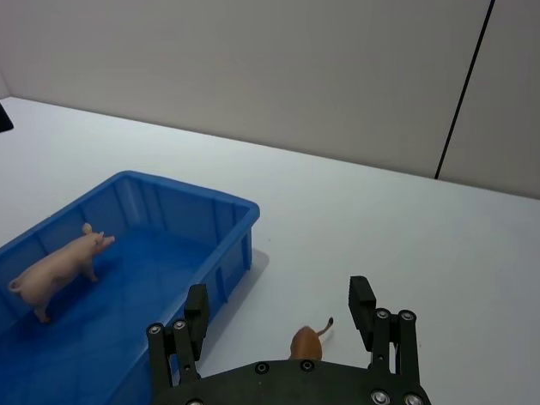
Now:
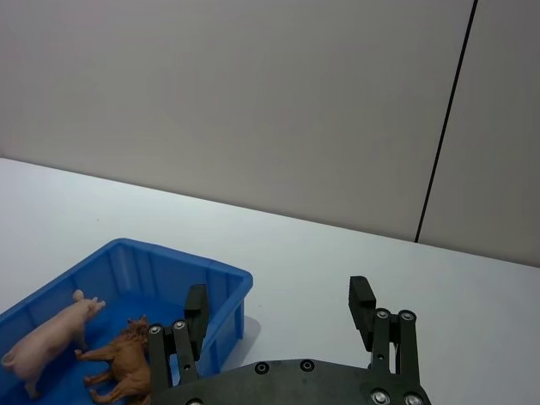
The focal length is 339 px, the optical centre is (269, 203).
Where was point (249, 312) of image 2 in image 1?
[257, 245]
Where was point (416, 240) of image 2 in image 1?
[436, 177]
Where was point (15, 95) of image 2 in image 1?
[12, 25]
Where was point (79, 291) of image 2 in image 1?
[87, 224]
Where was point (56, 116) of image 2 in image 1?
[57, 48]
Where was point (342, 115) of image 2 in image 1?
[362, 37]
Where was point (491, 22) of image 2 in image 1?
out of view
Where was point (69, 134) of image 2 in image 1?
[73, 68]
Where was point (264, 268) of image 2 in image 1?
[274, 203]
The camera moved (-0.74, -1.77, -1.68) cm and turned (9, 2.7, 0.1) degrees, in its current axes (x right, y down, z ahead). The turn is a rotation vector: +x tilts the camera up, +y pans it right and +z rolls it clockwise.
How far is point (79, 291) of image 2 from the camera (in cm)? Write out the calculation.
Same point in image 1: (87, 224)
Lens distortion: small
Corrected for the turn = (87, 224) rotated by (-9, -2.7, -0.1) degrees = (61, 280)
Shift in x = 61 - 79 = -18 px
Pixels from centre = 61 - 269 = -208 px
Depth = (focal length * move right - pixels from centre * move ahead) / shift = (339 * (-0.74) - (-208) * (-1.68)) / (-18) = (-250.86 - 349.44) / (-18) = -600.3 / (-18) = 33.3 cm
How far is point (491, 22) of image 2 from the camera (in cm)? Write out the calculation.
Same point in image 1: out of view, so can't triangulate
Depth ≈ 37.2 cm
